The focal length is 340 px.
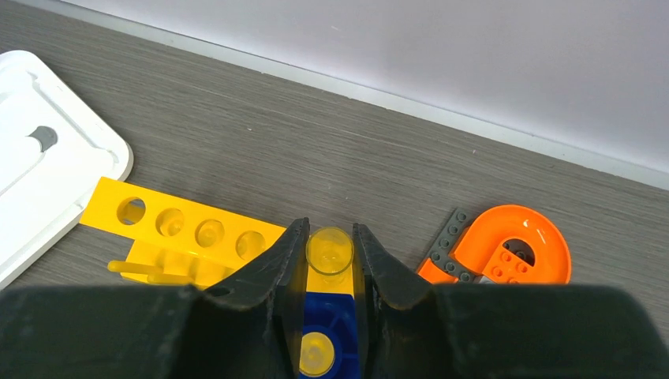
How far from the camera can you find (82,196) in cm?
34.6

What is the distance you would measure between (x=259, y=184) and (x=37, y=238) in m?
0.22

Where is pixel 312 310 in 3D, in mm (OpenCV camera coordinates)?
(-11, 52, 149)

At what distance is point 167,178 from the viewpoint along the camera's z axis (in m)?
0.36

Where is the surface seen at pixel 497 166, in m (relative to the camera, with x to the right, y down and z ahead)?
(0.172, -0.025, 0.363)

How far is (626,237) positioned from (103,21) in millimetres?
637

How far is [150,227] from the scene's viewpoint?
0.25m

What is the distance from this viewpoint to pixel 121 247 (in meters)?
0.33

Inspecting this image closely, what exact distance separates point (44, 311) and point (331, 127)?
352 millimetres

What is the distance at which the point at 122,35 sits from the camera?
407 millimetres

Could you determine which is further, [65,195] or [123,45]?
[123,45]

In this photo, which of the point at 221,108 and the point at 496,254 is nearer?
the point at 496,254

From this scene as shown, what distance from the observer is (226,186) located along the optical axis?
354 millimetres

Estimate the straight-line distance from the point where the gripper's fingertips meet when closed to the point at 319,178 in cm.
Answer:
21.0

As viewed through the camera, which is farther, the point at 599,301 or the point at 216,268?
the point at 216,268

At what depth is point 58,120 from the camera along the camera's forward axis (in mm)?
369

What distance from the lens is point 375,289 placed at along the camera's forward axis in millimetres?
76

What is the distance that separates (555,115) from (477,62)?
4.14 inches

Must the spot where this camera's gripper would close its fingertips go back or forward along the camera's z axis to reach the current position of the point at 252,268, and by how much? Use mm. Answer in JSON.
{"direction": "back", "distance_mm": 59}

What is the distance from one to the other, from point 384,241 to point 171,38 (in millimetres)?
348

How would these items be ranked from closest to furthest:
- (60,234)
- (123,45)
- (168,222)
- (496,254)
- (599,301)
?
(599,301), (168,222), (496,254), (60,234), (123,45)

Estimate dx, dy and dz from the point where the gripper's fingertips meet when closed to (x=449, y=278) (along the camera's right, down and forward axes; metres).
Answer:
(0.105, 0.063, 0.159)

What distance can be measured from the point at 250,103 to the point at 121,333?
376mm

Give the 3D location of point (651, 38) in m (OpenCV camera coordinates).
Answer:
(0.224, -0.108, 0.241)

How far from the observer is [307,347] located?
0.14 metres

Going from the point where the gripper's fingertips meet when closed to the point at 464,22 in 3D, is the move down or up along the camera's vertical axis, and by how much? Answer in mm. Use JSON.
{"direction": "up", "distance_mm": 154}

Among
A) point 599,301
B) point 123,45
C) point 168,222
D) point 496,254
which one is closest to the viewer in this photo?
point 599,301
